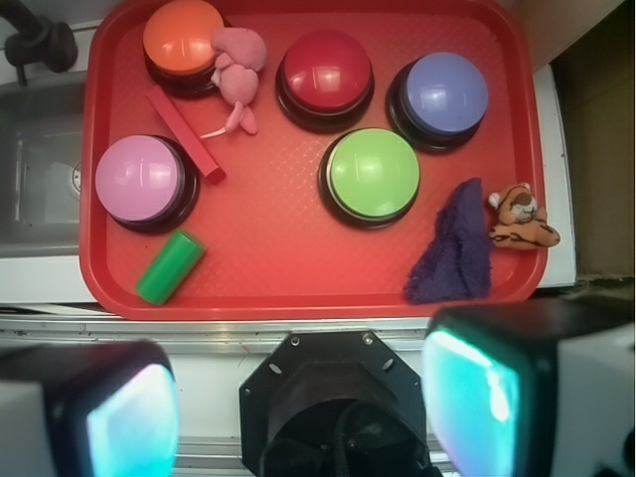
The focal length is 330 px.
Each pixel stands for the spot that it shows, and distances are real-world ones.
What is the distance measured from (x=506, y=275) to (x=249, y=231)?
243 millimetres

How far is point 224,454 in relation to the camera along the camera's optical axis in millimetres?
284

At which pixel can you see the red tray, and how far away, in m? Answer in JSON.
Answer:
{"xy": [289, 253], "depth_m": 0.292}

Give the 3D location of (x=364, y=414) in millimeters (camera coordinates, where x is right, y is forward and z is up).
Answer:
(37, 191, -102)

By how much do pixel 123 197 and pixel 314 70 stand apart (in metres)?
0.19

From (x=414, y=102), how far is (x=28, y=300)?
1.318 ft

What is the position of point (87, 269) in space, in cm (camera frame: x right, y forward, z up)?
(-18.7, 27.8, -2.3)

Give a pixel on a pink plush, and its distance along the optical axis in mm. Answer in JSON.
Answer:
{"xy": [239, 68], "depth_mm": 272}

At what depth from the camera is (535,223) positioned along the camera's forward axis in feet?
0.92

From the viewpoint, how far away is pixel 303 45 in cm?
27.0

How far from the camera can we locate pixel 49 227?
302 mm

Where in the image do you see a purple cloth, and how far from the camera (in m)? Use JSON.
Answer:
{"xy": [452, 249], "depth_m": 0.280}

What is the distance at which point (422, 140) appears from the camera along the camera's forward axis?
287 millimetres

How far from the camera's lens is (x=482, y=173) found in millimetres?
301

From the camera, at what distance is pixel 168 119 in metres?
0.27

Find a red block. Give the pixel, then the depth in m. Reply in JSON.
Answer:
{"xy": [186, 134], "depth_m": 0.267}

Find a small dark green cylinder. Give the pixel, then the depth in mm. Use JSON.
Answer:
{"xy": [171, 266], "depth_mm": 266}

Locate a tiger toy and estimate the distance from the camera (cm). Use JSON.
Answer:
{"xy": [522, 218], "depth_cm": 27.9}

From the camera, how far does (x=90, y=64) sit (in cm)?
28.7

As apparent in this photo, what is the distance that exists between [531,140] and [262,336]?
0.31 m
